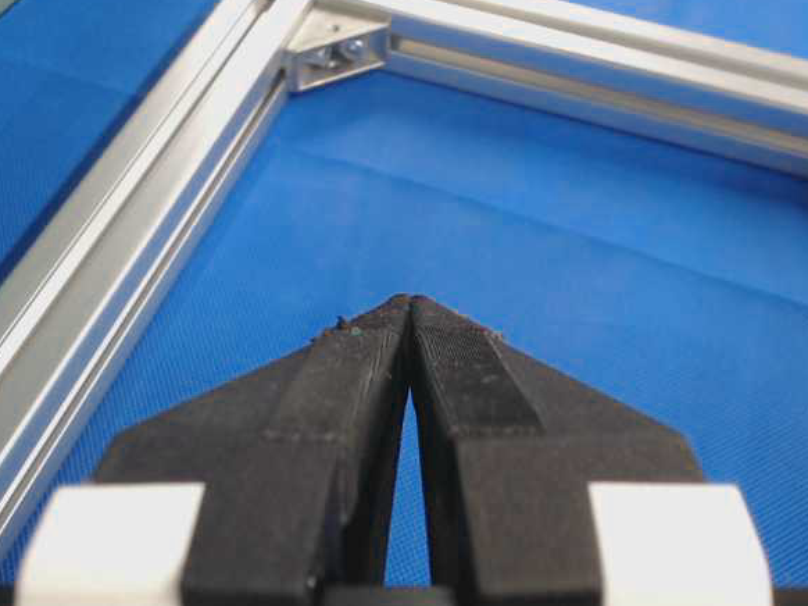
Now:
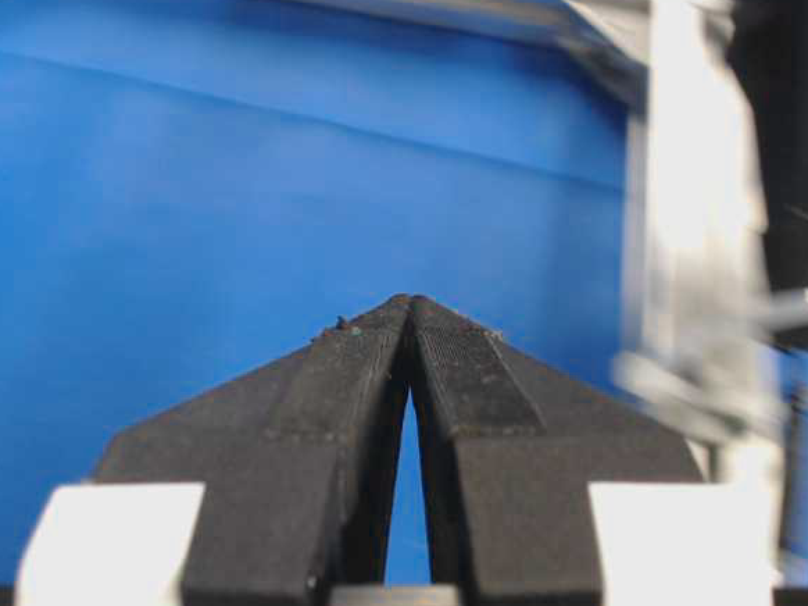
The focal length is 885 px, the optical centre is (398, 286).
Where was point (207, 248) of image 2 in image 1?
hidden
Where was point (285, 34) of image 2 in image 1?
[573, 152]
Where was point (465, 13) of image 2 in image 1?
[758, 145]
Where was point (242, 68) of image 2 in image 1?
[534, 184]
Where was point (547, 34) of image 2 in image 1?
out of view
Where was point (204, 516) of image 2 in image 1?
on the gripper
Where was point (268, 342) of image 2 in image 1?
hidden
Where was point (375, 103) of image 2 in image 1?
[665, 230]
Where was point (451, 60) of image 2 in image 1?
[739, 191]
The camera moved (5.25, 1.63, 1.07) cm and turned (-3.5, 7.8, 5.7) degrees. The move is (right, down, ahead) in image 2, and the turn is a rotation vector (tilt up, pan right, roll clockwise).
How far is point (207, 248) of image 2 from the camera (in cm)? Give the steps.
In image 1: hidden, so can't triangulate
Estimated depth ~ 25.0 cm
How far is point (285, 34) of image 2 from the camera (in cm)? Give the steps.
In image 1: (573, 152)
Lens distortion: small
Without the rotation = (573, 152) rotated by (3.5, -7.8, -5.7) degrees = (435, 88)
Disparity in x = 435 - 285 = 150 px
Pixels from centre = 435 - 398 = 37 px
Depth = (focal length * move right - pixels from centre * move ahead) / disparity = (885 * 5.25 - 37 * 1.07) / 150 = (4646.25 - 39.59) / 150 = 4606.66 / 150 = 30.7 cm
